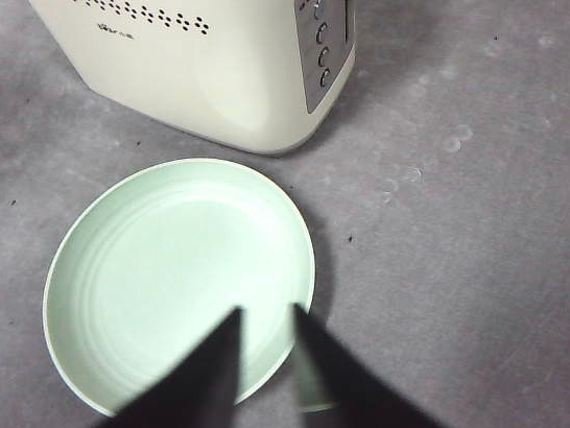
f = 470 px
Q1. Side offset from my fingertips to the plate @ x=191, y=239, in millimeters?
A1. Approximately 60 millimeters to the left.

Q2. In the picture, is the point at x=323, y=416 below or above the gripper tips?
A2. The point at x=323, y=416 appears below the gripper tips in the picture.

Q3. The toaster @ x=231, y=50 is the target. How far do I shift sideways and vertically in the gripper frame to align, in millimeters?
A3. Shift 22 millimeters to the left and 56 millimeters up.

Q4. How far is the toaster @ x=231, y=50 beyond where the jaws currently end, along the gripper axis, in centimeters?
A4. 20.7 centimeters from the fingertips.

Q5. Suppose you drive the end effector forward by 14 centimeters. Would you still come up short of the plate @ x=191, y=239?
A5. yes

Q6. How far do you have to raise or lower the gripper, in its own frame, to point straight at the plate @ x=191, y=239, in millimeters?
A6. For the arm to point straight at the plate @ x=191, y=239, its up/down shift in the gripper's own frame is 89 millimeters down.

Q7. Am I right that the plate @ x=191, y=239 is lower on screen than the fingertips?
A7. No.

